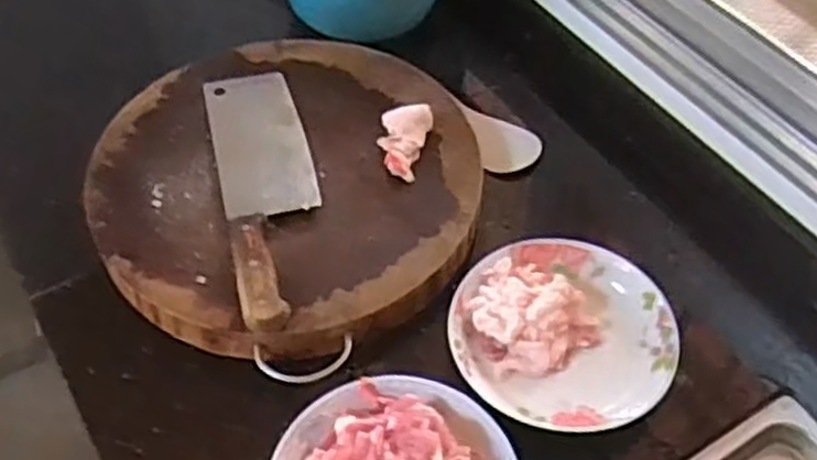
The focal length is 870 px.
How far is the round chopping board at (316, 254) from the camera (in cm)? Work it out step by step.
Edges: (83, 197), (481, 197)
Physical size ≈ 36.3 cm
Apparent size = 481 - 83 = 398 px
Distance from the camera = focal length * physical size / apparent size = 870 * 36.3 / 398 = 79.3 cm
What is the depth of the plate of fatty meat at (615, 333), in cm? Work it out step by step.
Edges: (446, 331), (679, 333)
Physical size ≈ 18.7 cm
Apparent size = sqrt((679 - 446)^2 + (333 - 331)^2) = 233 px
Distance from the camera = focal length * physical size / apparent size = 870 * 18.7 / 233 = 69.8 cm
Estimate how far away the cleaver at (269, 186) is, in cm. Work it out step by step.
Edges: (238, 77), (282, 328)
Physical size ≈ 22.4 cm
Apparent size = sqrt((282 - 238)^2 + (328 - 77)^2) = 255 px
Distance from the camera = focal length * physical size / apparent size = 870 * 22.4 / 255 = 76.4 cm
